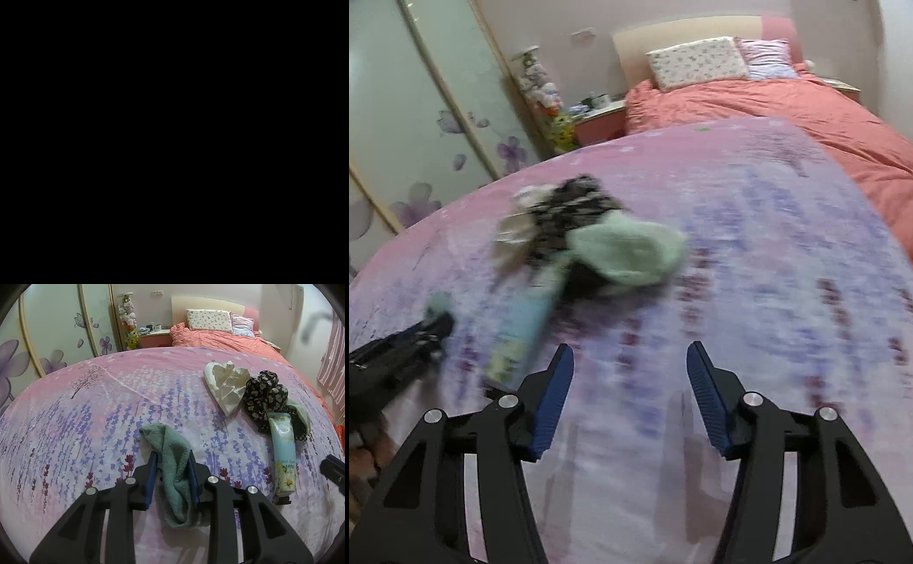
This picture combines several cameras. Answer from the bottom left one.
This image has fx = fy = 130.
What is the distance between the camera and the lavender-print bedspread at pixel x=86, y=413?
approx. 7.1in
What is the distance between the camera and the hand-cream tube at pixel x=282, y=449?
approx. 4.1in
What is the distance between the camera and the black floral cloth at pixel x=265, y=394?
approx. 5.6in
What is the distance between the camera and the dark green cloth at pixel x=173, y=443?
approx. 4.6in
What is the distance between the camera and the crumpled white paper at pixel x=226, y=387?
approx. 6.1in
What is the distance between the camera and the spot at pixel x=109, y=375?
approx. 9.8in
